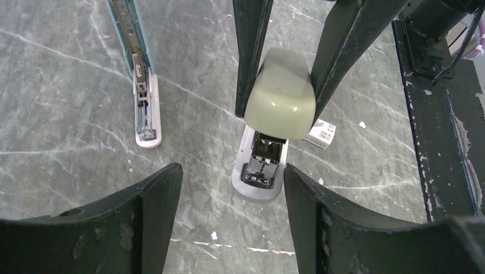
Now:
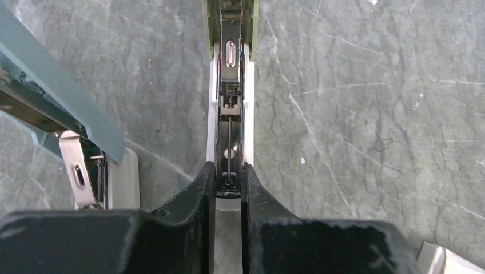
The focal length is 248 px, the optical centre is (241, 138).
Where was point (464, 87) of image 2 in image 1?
[311, 55]
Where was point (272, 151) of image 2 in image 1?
[224, 78]
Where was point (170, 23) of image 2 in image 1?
[173, 25]
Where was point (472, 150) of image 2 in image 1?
hidden
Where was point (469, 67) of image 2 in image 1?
[313, 48]
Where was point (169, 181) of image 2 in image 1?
[173, 90]
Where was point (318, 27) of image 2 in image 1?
hidden
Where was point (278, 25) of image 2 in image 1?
[226, 28]
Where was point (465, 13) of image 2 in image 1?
[311, 27]
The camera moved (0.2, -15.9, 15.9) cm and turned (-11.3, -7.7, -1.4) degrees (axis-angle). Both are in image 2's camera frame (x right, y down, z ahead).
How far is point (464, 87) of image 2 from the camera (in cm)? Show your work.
Same point in image 1: (311, 55)
Lens distortion: small
Corrected for the turn = (311, 55) rotated by (11.3, 7.7, 1.4) degrees = (361, -8)
Shift in x = 361 - 464 = -103 px
Pixels from centre = 361 - 241 = 120 px
Depth = (focal length * move right - pixels from centre * move ahead) / shift = (248 * 0.2 - 120 * 15.9) / (-103) = (49.6 - 1908) / (-103) = -1858.4 / (-103) = 18.0 cm
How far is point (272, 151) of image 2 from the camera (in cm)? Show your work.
Same point in image 1: (224, 78)
Lens distortion: small
Corrected for the turn = (224, 78) rotated by (11.3, 7.7, 1.4) degrees = (260, 23)
Shift in y = 23 - 151 = -128 px
Pixels from centre = 23 - 138 = -115 px
Depth = (focal length * move down - pixels from centre * move ahead) / shift = (248 * (-15.9) - (-115) * 15.9) / (-128) = (-3943.2 - (-1828.5)) / (-128) = -2114.7 / (-128) = 16.5 cm
